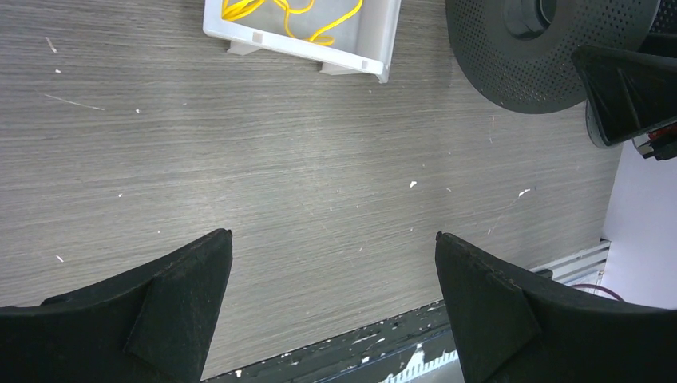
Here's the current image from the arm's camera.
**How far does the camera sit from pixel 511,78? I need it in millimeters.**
352

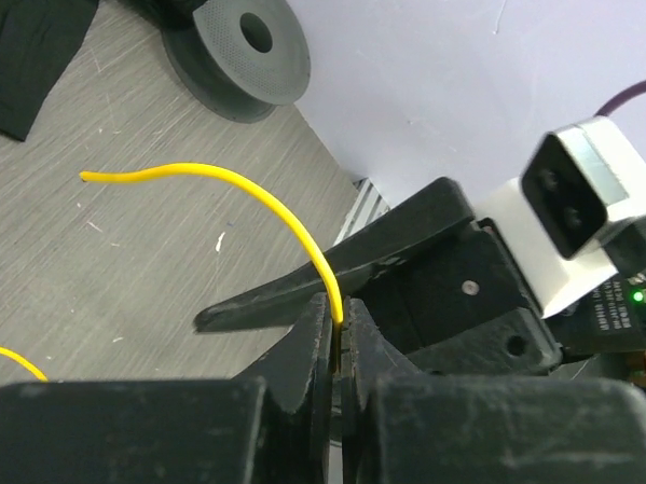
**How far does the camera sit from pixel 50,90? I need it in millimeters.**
466

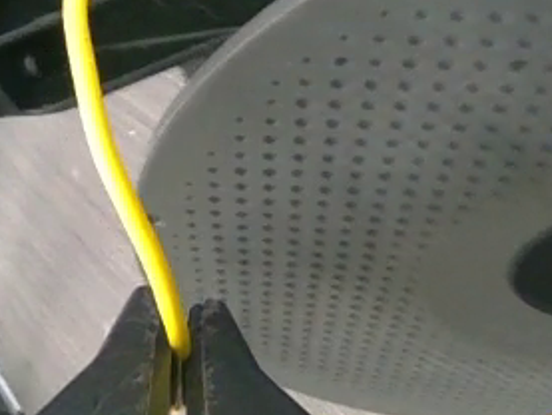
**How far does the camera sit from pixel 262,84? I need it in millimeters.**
119

